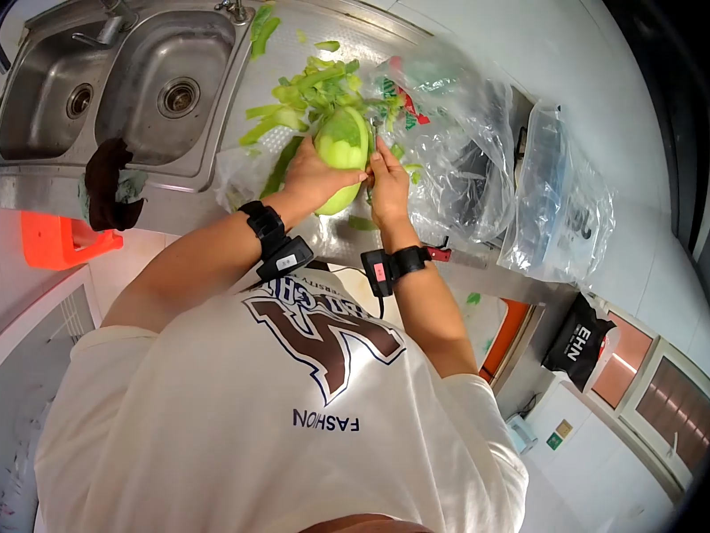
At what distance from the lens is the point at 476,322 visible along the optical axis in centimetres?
109.9

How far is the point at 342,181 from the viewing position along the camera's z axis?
366 mm

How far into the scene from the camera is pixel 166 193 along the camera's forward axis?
1.277 ft

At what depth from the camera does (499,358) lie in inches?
39.95

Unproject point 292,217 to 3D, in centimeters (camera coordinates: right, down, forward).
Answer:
(-7.6, -6.1, 32.7)

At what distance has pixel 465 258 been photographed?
1244mm

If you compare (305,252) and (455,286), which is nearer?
(305,252)

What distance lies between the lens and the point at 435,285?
378mm

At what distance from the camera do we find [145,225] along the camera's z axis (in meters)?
0.386

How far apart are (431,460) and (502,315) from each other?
959mm

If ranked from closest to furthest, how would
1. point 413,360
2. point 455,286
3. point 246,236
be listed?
point 413,360
point 246,236
point 455,286

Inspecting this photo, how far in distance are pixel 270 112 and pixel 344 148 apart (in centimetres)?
16.7

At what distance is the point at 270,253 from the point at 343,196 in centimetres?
15.6

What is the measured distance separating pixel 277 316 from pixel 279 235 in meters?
0.117

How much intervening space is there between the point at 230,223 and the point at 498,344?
110.8 cm

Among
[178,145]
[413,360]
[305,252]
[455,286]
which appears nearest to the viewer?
[413,360]

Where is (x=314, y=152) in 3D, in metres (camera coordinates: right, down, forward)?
(-0.057, -0.167, 0.371)

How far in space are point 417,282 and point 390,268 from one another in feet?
0.148

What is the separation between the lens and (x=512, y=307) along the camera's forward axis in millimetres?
963

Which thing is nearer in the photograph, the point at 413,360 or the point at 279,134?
the point at 413,360

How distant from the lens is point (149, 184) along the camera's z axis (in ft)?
1.199

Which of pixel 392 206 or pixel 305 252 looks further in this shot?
pixel 392 206

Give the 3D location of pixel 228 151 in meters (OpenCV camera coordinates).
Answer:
(-0.202, -0.191, 0.383)
